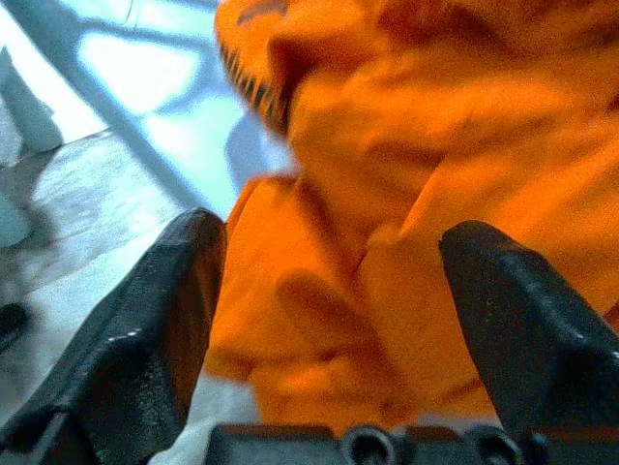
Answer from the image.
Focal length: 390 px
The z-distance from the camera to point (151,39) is 8.8 in.
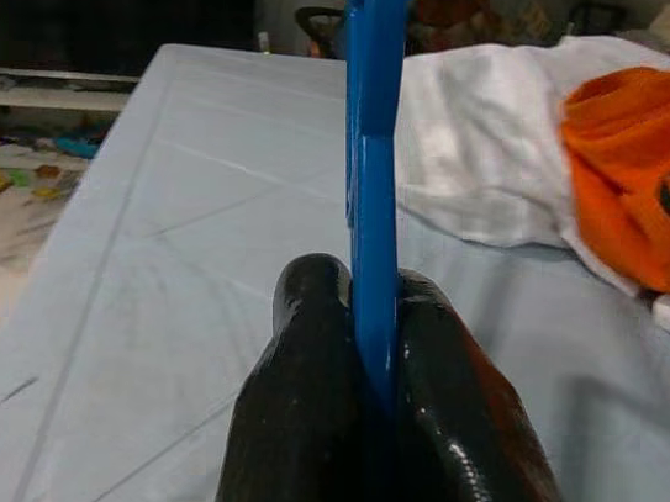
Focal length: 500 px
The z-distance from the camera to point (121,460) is 5.7 in.
